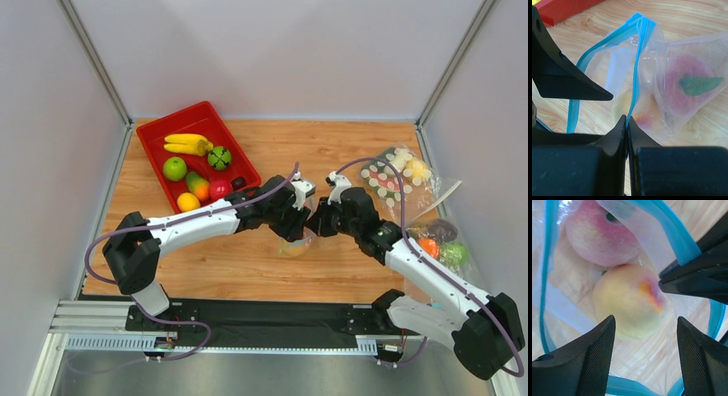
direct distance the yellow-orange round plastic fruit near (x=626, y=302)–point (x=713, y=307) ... 3.5 inches
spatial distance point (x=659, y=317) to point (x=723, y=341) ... 6.3 inches
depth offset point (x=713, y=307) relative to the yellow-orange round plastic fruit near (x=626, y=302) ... -2.7 inches
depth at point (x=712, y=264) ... 3.0 inches
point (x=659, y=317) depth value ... 7.7 inches
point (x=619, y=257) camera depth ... 8.0 inches
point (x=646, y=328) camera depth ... 7.8 inches
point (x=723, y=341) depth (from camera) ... 11.7 inches
